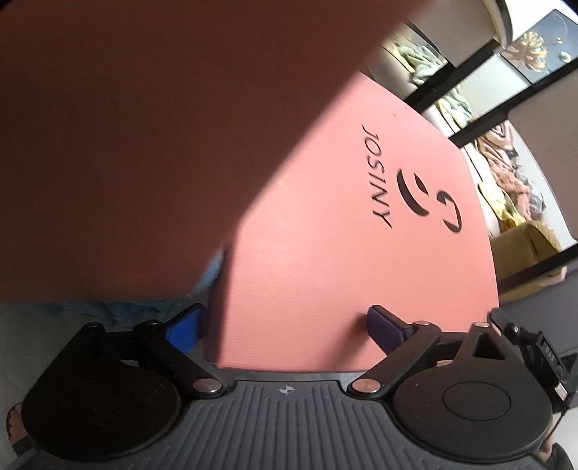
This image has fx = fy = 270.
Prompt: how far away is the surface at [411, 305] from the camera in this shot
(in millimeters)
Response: 160 mm, roughly.

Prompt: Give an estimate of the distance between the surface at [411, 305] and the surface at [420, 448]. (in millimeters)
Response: approx 134 mm

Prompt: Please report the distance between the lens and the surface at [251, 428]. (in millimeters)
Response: Depth: 47 mm.

